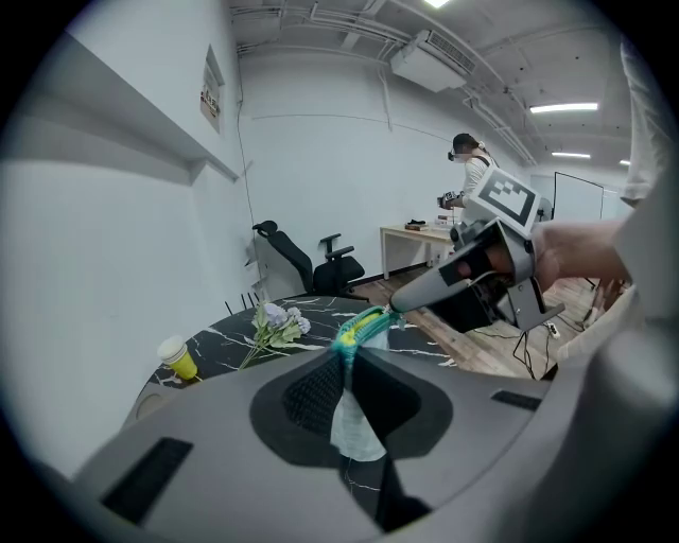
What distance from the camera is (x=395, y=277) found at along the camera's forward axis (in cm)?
226.7

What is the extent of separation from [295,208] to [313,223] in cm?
24.8

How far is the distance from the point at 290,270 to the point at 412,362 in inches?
70.45

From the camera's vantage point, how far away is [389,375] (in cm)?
6.9

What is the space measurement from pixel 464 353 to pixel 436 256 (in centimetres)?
178.1

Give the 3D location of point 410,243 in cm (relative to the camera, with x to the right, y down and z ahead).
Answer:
(99.0, -39.3, 223.9)

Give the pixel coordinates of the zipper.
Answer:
(364, 325)

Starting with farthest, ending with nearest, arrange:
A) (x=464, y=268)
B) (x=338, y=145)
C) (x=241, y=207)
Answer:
(x=338, y=145) > (x=241, y=207) > (x=464, y=268)

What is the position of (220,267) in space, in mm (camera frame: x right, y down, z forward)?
(-767, -14, 863)

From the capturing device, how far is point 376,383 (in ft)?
0.255

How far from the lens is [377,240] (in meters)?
2.044

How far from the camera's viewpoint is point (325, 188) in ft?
5.278

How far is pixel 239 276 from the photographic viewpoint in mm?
1145

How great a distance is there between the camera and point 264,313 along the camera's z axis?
38.2 centimetres

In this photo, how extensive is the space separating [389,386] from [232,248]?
136.5 cm

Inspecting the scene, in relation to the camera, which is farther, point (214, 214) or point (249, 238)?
point (249, 238)

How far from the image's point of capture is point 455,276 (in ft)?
0.410

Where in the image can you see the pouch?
[355,430]
